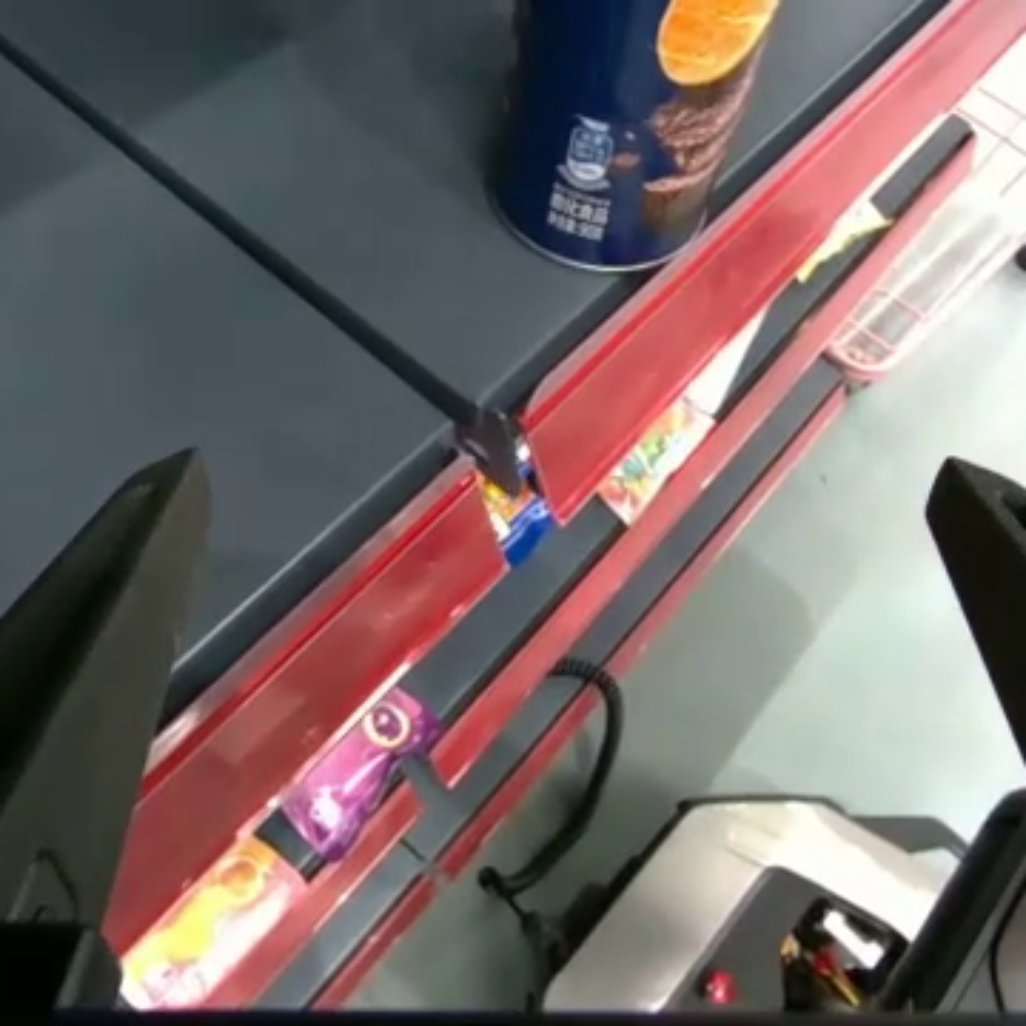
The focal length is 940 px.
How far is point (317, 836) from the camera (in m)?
0.570
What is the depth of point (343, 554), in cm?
22.6
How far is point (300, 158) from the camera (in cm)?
28.0
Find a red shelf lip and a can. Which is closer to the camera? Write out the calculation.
Red shelf lip: at (636, 360), depth ≈ 28.1 cm
Can: at (631, 86), depth ≈ 22.1 cm
Compare the depths: 22.1 < 28.1
Closer: can
